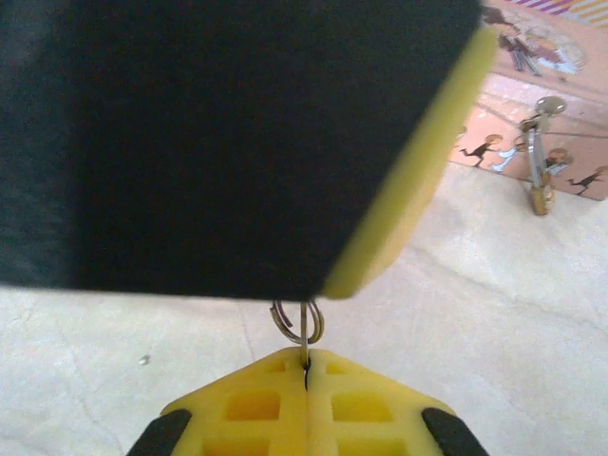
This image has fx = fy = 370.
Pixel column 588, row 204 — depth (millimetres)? 346 mm
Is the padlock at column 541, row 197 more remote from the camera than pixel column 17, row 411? yes
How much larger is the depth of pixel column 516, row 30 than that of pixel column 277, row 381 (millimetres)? 262 mm
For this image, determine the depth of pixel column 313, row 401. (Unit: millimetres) 67 mm
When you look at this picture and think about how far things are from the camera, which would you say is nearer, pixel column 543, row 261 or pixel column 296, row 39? pixel column 296, row 39
